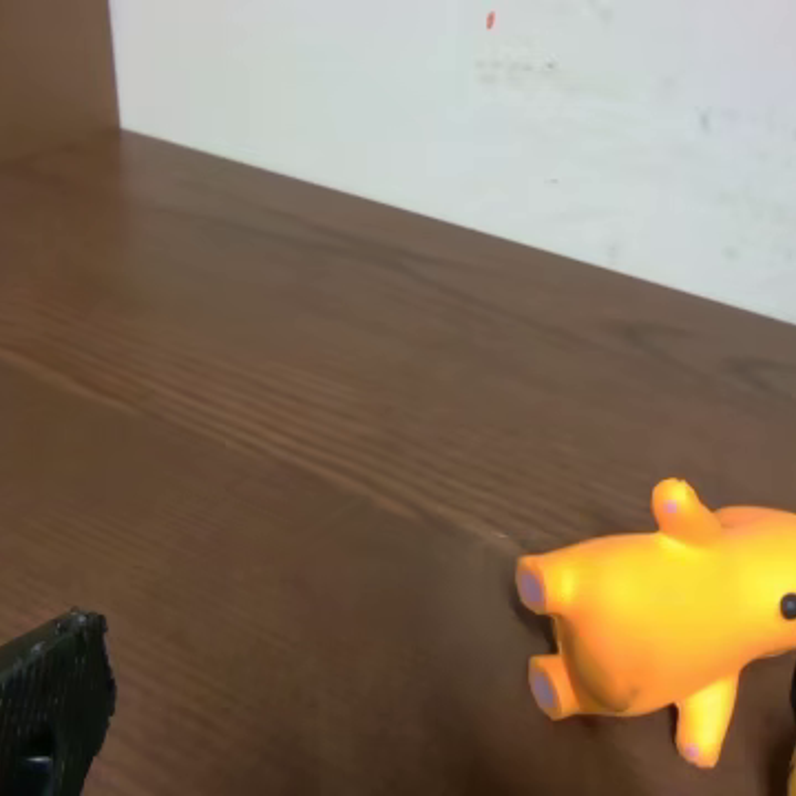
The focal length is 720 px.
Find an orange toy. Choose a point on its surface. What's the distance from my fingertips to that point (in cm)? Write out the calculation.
Where the fingertips would meet: at (436, 653), depth ≈ 9.5 cm
Orange toy: at (682, 600), depth ≈ 24.5 cm
Forward = object depth − fingertip depth = 24.5 − 9.5 = 15.0 cm
Right of the fingertips ≈ 8.2 cm
Down from the fingertips ≈ 3.5 cm
Total distance = √(forward² + right² + down²) = √(15.0² + 8.2² + 3.5²) = 17.4 cm
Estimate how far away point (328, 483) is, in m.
0.354
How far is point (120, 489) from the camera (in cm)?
32.9
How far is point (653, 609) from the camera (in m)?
0.241
